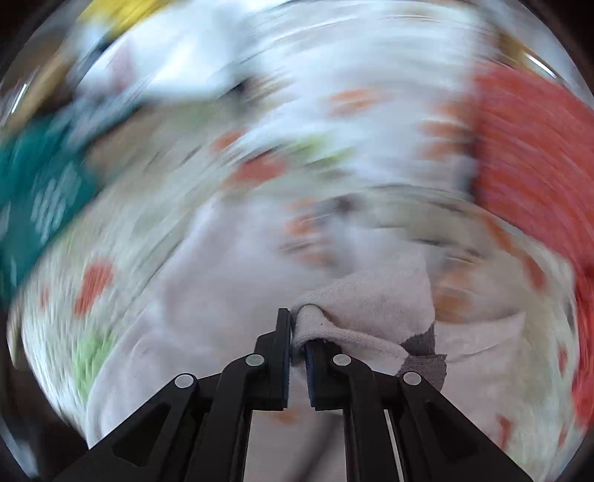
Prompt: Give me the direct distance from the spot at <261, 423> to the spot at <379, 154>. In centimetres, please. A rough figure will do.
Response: 38 cm

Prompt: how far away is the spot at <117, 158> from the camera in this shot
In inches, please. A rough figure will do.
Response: 14 in

